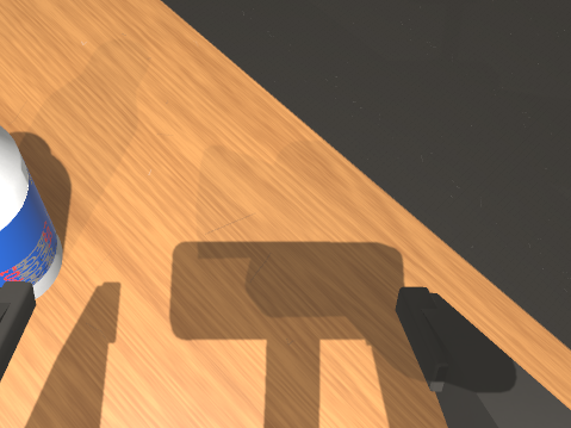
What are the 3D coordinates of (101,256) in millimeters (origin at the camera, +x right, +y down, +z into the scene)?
(-92, 21, 275)

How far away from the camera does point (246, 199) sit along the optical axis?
0.996 feet

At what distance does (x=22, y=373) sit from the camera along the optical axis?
9.57 inches

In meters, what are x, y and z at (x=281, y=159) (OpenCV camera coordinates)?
(-0.003, -0.030, 0.319)

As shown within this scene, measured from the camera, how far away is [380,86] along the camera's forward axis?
4.448ft

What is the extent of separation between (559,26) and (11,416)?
1624 millimetres

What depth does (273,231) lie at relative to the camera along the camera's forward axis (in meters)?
0.297

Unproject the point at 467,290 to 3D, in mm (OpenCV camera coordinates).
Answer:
(91, 39, 301)

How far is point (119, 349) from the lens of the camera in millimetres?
256

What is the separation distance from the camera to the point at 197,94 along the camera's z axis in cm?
33.0

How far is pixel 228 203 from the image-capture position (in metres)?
0.301

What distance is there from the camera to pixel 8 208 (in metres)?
0.196

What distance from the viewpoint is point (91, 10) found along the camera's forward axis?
13.70 inches
